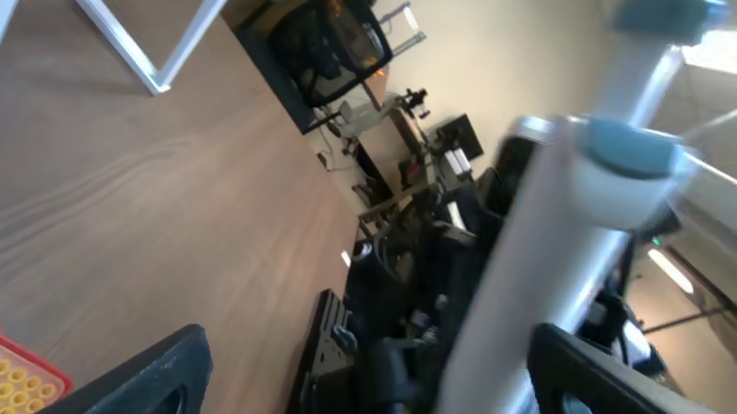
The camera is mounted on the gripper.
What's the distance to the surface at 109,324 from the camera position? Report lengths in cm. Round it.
33 cm.
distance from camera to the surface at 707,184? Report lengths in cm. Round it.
359 cm.
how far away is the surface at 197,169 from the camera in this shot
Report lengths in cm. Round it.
53 cm.
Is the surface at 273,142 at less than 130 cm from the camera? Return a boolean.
True
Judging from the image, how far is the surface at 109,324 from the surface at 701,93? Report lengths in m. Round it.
4.62 m.
